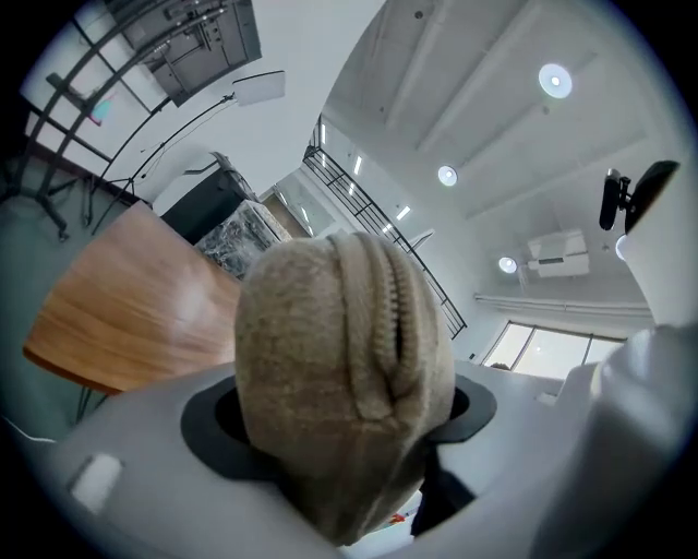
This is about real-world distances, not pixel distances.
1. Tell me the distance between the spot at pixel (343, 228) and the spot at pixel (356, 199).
Approximately 1172 millimeters.
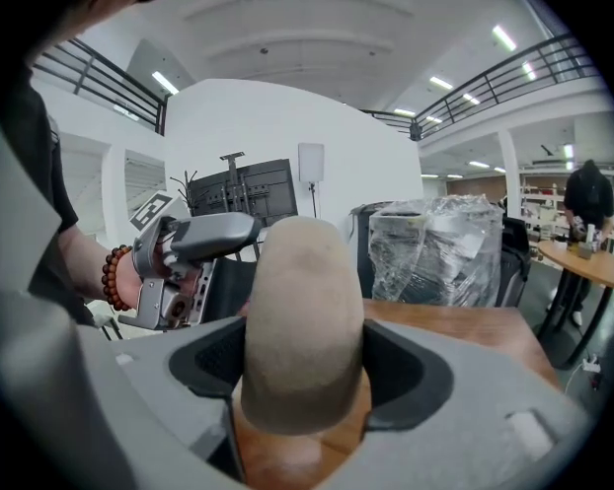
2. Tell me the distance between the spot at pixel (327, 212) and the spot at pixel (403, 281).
Approximately 1289 millimeters.
